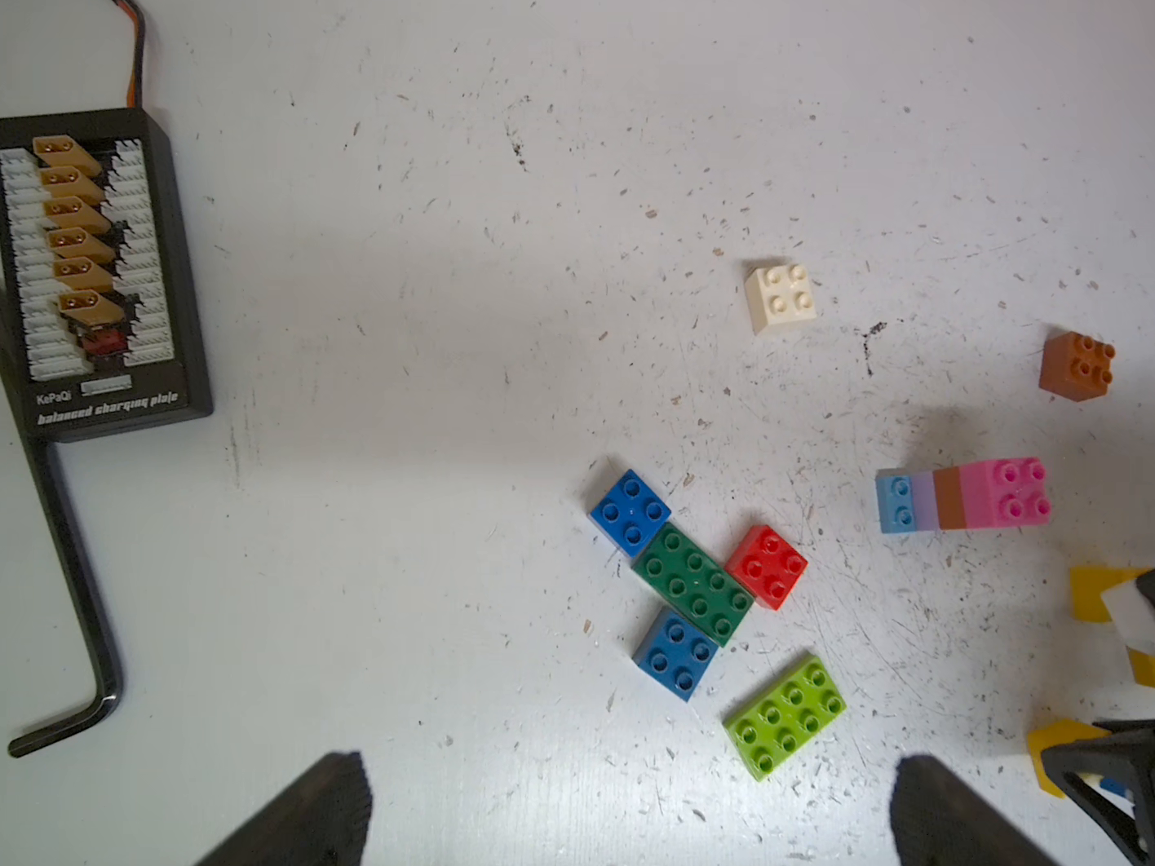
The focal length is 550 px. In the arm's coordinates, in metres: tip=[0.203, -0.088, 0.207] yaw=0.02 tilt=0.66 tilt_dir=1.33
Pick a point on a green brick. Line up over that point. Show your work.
Green brick: at (689, 584)
Spot straight below the gripper: (554, 643)
Offset right in the picture ≈ 0.070 m
Offset up in the picture ≈ 0.029 m
Picture right, in the arm's axes = (cos(yaw), sin(yaw)) = (cos(0.02), sin(0.02)) = (1.000, 0.020)
Picture up, in the arm's axes = (-sin(yaw), cos(yaw)) = (-0.020, 1.000)
Move = offset right · picture right + offset up · picture up = 0.070 · (1.000, 0.020) + 0.029 · (-0.020, 1.000) = (0.069, 0.030) m
Target = tip + move = (0.203, -0.088) + (0.069, 0.030) = (0.272, -0.058) m
Distance to move = √(0.069² + 0.030²) = 0.075 m
Lined up before moving (within 0.02 m)? 0.075 ≥ 0.02, so no
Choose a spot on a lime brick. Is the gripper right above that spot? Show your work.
Lime brick: at (786, 714)
Spot straight below the gripper: (554, 643)
Offset right in the picture ≈ 0.123 m
Offset up in the picture ≈ -0.035 m
Picture right, in the arm's axes = (cos(yaw), sin(yaw)) = (cos(0.02), sin(0.02)) = (1.000, 0.020)
Picture up, in the arm's axes = (-sin(yaw), cos(yaw)) = (-0.020, 1.000)
Move = offset right · picture right + offset up · picture up = 0.123 · (1.000, 0.020) + (-0.035) · (-0.020, 1.000) = (0.124, -0.033) m
Target = tip + move = (0.203, -0.088) + (0.124, -0.033) = (0.327, -0.121) m
Distance to move = √(0.124² + (-0.033)²) = 0.128 m
Lined up (within 0.02 m)? 0.128 ≥ 0.02, so no
